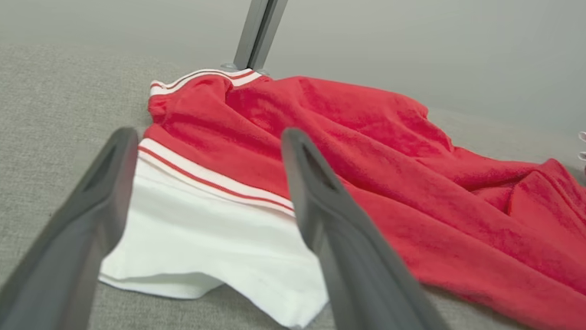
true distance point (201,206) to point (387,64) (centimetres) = 68.9
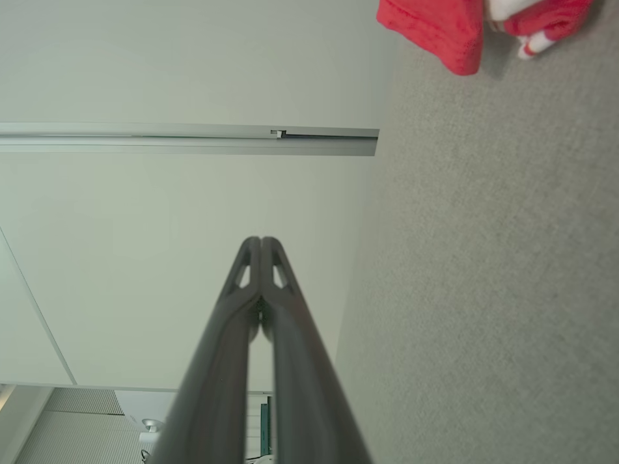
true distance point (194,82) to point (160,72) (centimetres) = 7.3
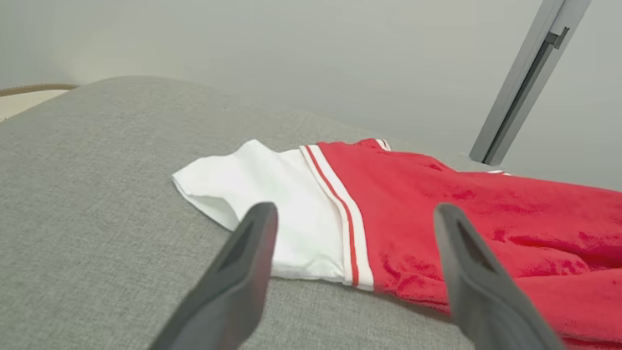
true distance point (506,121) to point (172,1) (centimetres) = 63.3
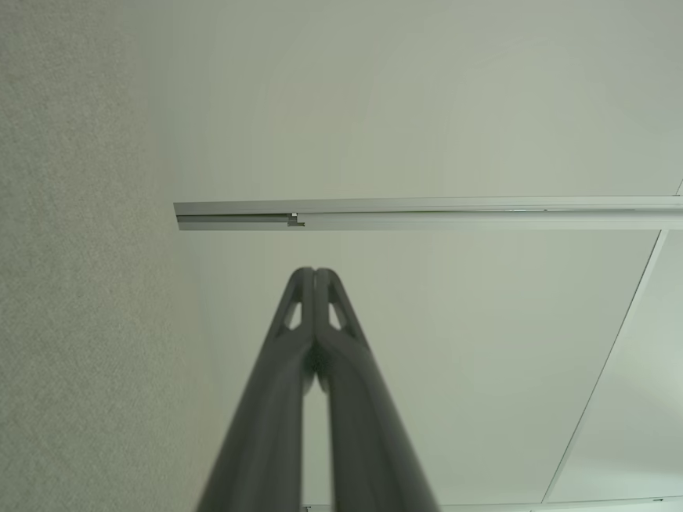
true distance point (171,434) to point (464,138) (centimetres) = 65.2
